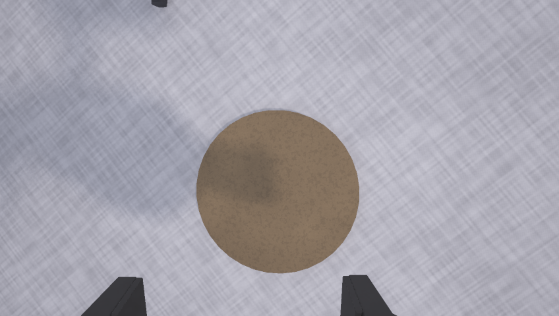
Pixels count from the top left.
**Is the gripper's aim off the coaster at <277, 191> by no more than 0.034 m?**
Yes.

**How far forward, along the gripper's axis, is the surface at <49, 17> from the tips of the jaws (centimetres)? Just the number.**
13.6

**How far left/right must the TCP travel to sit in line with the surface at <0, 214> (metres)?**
left: 0.185

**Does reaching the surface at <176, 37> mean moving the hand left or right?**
left

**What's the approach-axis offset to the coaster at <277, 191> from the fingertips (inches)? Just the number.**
3.4

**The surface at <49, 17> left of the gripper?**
Yes.

